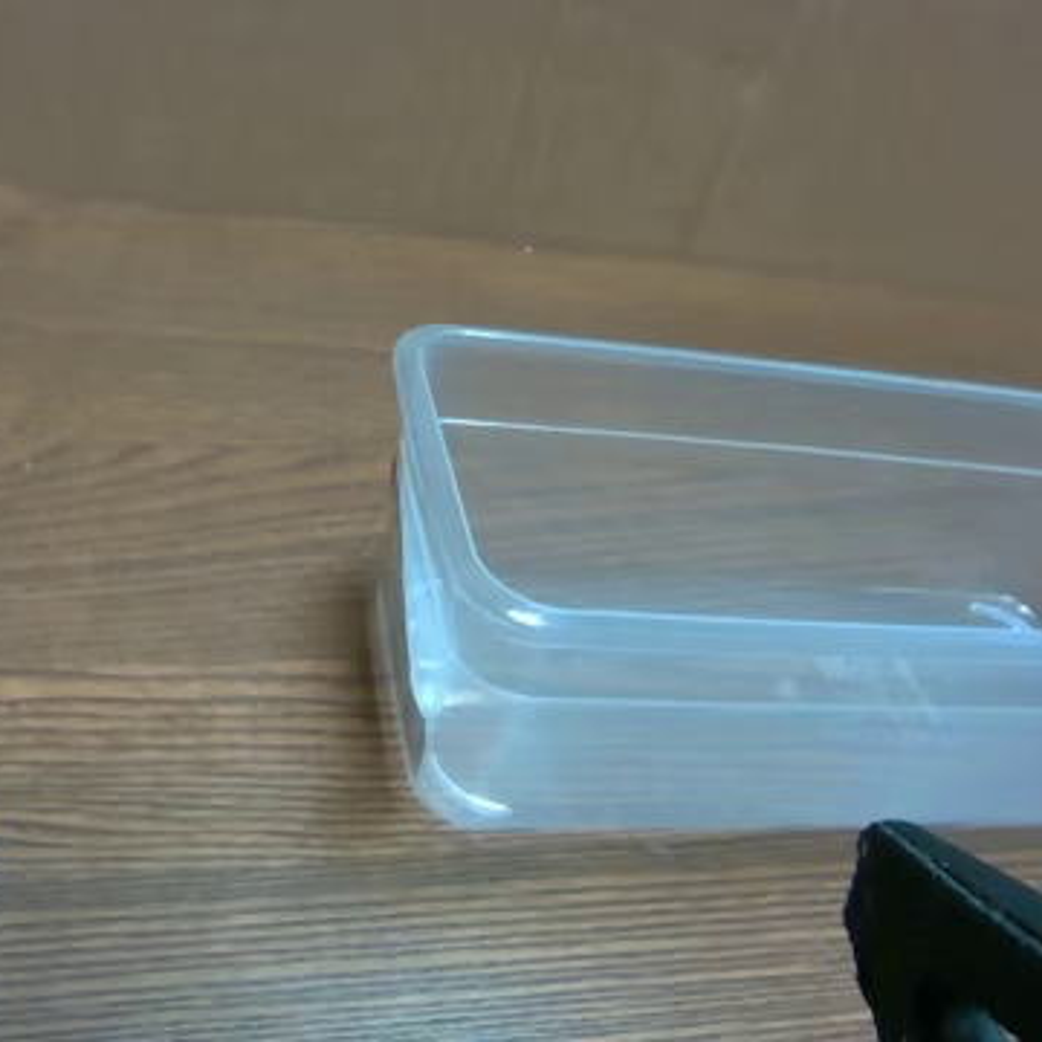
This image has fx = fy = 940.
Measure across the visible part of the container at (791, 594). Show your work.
Actual size ≈ 15.4 cm
Edges: (848, 371), (848, 826)
Size in the image = 826 − 371 = 455 px
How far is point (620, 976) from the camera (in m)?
0.250
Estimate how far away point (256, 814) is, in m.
0.267
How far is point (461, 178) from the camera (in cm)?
59.5
